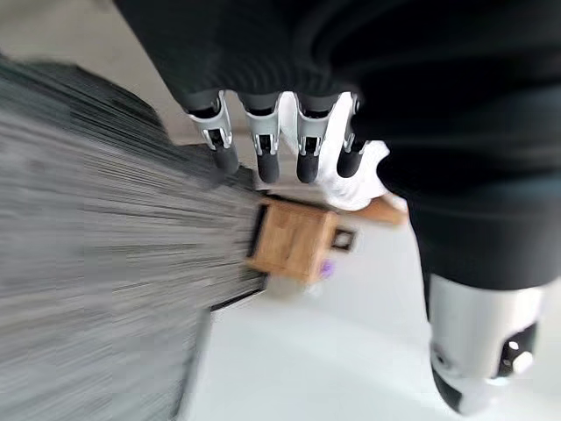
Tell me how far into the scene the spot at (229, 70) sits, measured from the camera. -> 0.081 m
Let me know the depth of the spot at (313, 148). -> 0.161 m
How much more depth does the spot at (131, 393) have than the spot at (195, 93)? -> 0.936 m
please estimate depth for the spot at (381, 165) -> 0.088 m
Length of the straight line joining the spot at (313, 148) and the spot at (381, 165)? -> 0.079 m
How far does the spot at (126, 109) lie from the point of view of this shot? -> 0.748 m
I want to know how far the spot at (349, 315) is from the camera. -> 1.583 m
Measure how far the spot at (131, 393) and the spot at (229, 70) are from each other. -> 1.291 m
